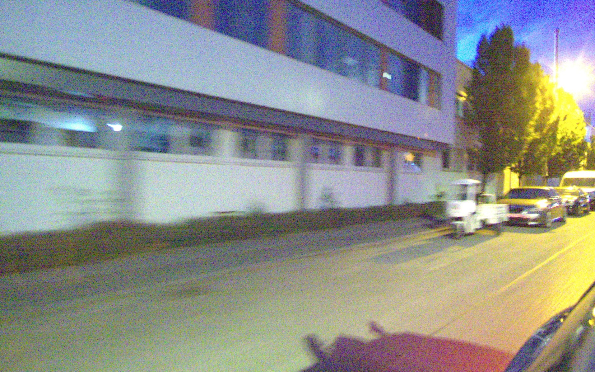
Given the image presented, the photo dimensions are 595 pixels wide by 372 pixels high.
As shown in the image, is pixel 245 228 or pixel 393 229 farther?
pixel 393 229

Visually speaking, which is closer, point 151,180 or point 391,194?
point 151,180

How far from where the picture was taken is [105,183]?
7198mm

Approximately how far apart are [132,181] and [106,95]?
1891 mm

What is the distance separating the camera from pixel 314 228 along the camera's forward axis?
29.0ft

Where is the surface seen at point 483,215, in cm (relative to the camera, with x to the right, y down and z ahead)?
(554, 85, 930)

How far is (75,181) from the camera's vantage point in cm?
683

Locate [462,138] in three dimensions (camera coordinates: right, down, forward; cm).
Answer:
(1061, -295, 1999)

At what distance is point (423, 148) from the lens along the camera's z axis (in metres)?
17.0

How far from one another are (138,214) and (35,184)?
6.88ft

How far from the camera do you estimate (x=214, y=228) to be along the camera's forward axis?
7033 mm

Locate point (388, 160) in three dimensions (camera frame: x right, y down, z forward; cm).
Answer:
(436, -119, 1475)

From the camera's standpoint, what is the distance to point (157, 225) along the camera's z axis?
278 inches

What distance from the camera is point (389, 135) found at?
43.6ft

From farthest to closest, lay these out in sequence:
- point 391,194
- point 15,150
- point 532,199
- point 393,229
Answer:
point 391,194 → point 532,199 → point 393,229 → point 15,150

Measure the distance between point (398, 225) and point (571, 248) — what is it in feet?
14.4

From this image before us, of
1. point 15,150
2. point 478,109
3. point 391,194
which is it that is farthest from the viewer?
point 478,109

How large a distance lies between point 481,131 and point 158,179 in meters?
17.8

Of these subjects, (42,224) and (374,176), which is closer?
(42,224)

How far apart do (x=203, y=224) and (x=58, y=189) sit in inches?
124

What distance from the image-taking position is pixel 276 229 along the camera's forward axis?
7.88 m

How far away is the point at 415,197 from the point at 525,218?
18.8 ft

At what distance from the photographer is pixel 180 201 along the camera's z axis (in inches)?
330
